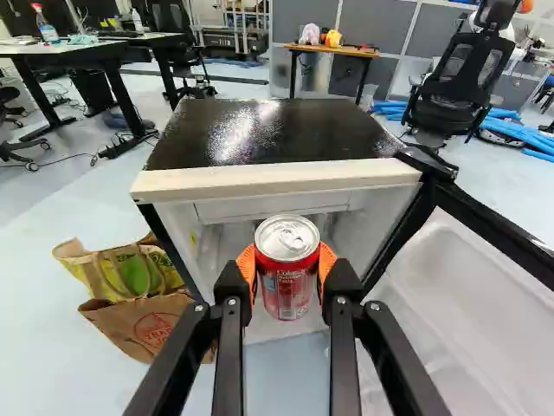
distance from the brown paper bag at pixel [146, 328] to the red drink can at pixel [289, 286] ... 763 mm
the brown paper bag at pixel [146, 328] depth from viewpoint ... 694 mm
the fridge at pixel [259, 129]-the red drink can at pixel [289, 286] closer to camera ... the red drink can
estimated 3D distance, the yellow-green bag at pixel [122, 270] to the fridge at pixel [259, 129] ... 880 mm
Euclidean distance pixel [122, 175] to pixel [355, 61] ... 2932 mm
